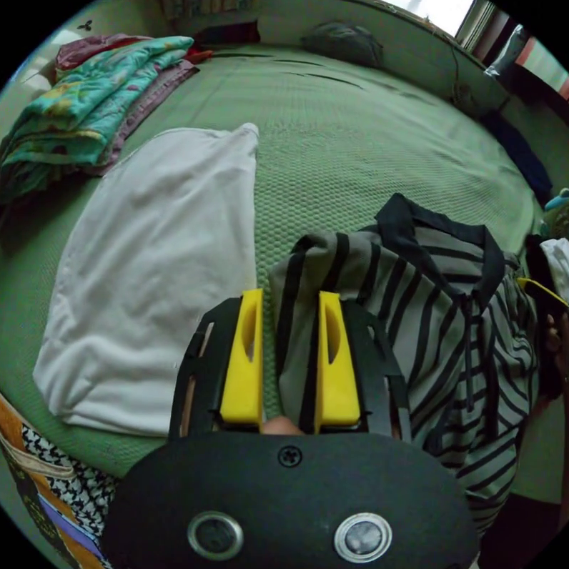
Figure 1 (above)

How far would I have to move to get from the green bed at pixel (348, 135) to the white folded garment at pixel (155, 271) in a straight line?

16.2 inches

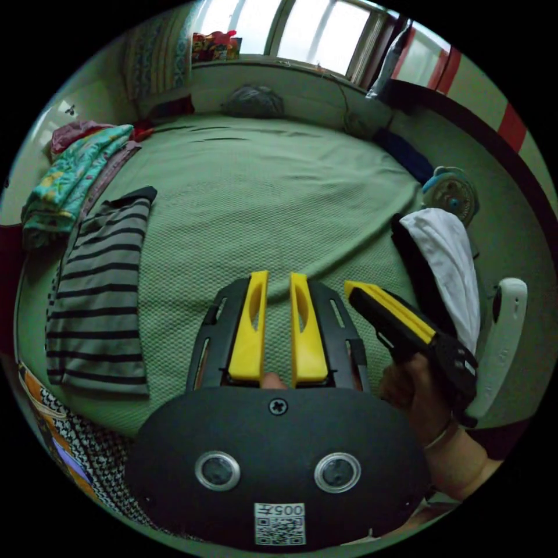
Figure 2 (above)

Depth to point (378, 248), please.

16.3 inches

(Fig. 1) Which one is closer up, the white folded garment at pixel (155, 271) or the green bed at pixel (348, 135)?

The white folded garment

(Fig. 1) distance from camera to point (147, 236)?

8.5 inches

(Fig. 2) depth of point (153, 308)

9.9 inches

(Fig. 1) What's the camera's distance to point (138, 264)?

8.1 inches

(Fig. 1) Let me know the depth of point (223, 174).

9.4 inches

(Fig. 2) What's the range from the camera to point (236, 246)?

12.9 inches

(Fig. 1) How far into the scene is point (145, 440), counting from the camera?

6.3 inches

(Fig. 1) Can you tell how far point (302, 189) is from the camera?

10.3 inches

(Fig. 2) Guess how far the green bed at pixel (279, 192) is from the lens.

17.0 inches

